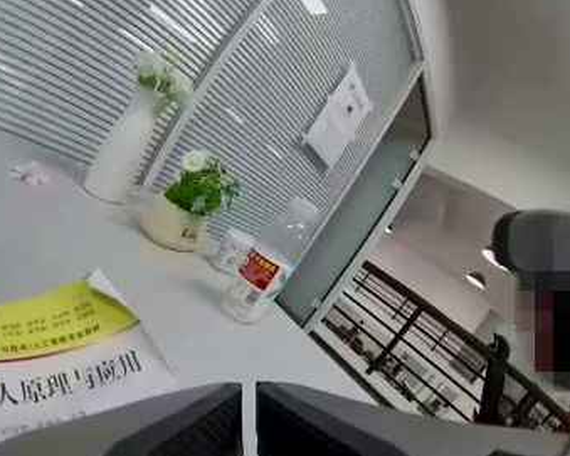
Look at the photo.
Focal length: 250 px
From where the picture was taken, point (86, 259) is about 9.5in away.
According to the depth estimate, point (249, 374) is 9.5in from the camera.
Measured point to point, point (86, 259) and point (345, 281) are 92.8in apart.
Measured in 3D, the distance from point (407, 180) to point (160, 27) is 93.2in.
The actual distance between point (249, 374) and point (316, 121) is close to 46.9in.
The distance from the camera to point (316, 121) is 47.4in.
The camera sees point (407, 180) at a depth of 94.2in.
